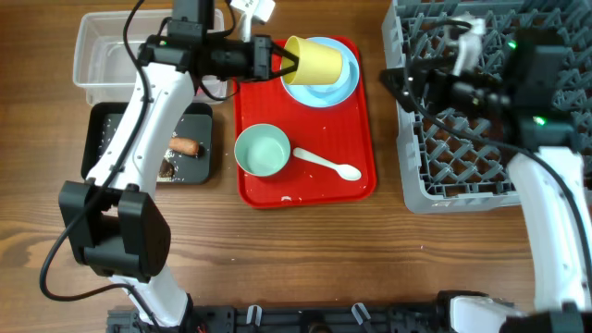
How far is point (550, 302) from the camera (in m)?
0.41
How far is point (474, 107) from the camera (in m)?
0.58
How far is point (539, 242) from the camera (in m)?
0.45
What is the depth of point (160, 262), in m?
0.50
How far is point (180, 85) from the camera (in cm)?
52.2
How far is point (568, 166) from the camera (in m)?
0.46
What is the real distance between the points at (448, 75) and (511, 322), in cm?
31.8
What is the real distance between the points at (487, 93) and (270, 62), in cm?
32.6
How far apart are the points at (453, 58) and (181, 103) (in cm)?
41.5
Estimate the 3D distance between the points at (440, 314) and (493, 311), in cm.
14.1
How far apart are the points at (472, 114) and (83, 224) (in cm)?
50.9
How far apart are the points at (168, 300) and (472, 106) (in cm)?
51.4
